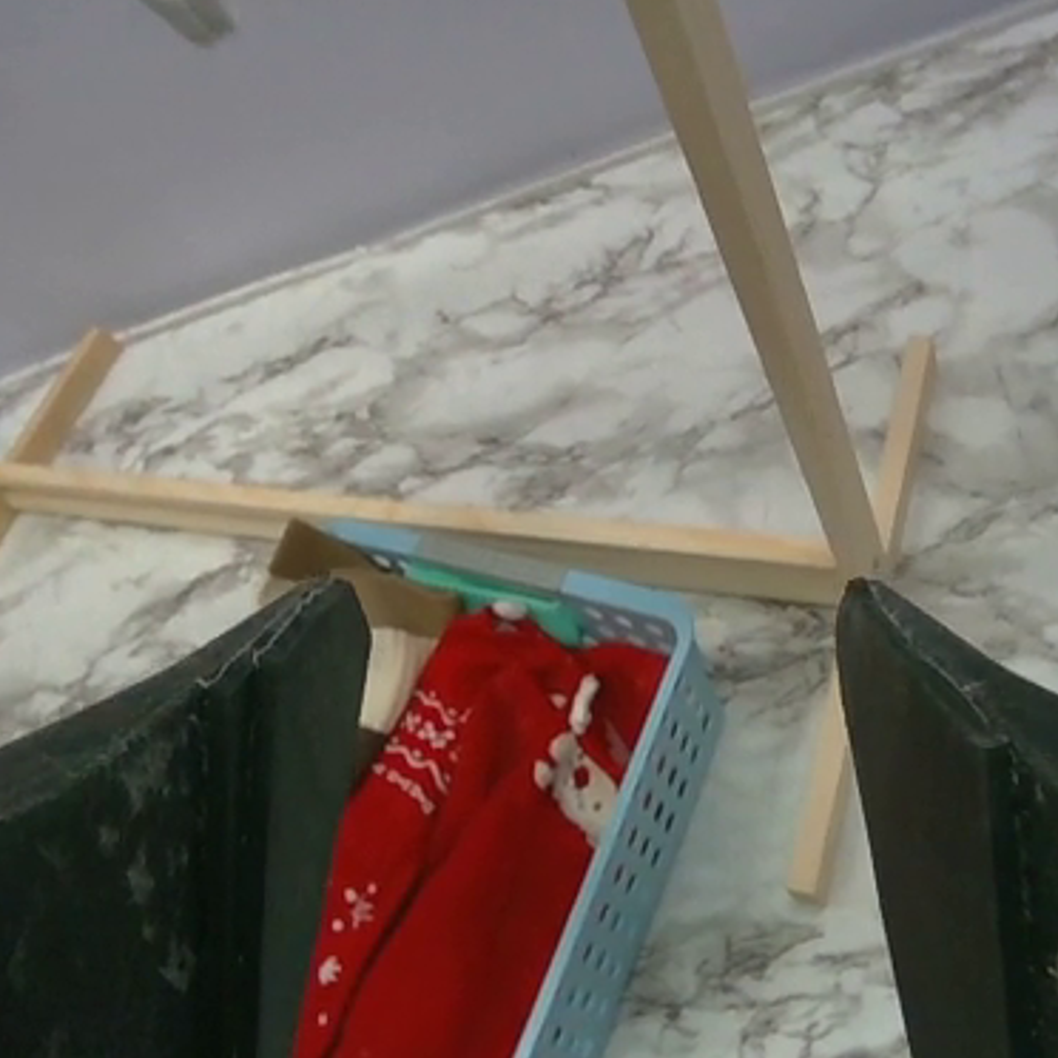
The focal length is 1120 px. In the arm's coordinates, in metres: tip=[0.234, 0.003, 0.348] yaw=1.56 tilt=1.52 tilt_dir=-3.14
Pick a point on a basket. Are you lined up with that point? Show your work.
Basket: at (561, 1045)
Going straight down, the gripper lands at: (932, 1045)
Offset right in the picture ≈ -0.123 m
Offset up in the picture ≈ 0.000 m
Picture right, in the arm's axes = (cos(yaw), sin(yaw)) = (cos(1.56), sin(1.56)) = (0.011, 1.000)
Picture up, in the arm's axes = (-sin(yaw), cos(yaw)) = (-1.000, 0.011)
Move = offset right · picture right + offset up · picture up = -0.123 · (0.011, 1.000) + 0.000 · (-1.000, 0.011) = (-0.001, -0.123) m
New position = tip + move = (0.234, 0.003) + (-0.001, -0.123) = (0.233, -0.120) m
Length of the move = √((-0.001)² + (-0.123)²) = 0.123 m
Lined up (within 0.02 m)? 0.123 ≥ 0.02, so no
